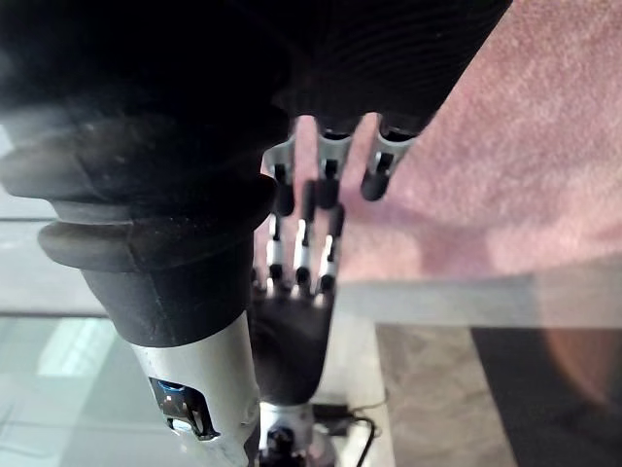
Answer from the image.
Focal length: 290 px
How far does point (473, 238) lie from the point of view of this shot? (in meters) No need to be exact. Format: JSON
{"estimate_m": 0.34}
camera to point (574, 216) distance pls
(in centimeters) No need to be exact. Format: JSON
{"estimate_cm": 31}
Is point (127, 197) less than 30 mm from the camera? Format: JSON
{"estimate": false}
